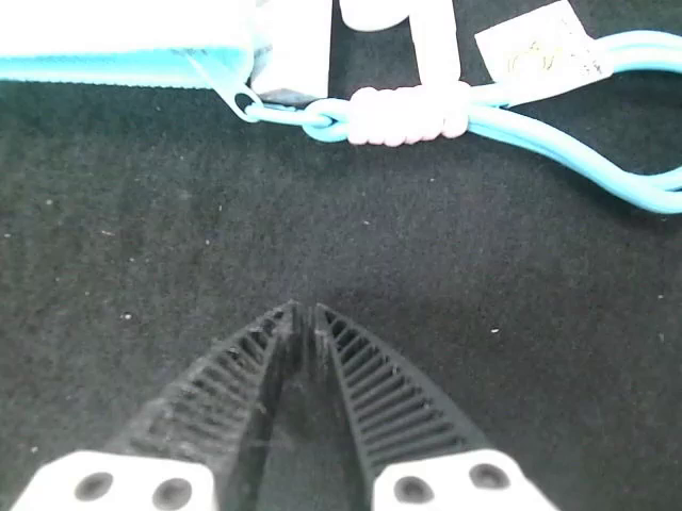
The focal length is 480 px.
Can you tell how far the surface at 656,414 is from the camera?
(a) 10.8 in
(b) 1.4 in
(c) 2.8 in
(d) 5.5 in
(d) 5.5 in
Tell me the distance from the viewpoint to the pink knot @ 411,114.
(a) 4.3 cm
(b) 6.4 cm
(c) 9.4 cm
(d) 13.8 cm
(d) 13.8 cm
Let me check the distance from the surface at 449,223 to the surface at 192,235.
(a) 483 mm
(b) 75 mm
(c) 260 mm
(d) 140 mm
(b) 75 mm
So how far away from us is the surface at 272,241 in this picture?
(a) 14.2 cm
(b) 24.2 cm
(a) 14.2 cm
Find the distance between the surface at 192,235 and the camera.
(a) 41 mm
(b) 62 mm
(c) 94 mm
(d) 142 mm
(d) 142 mm
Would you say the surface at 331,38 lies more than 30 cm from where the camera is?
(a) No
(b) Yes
(a) No
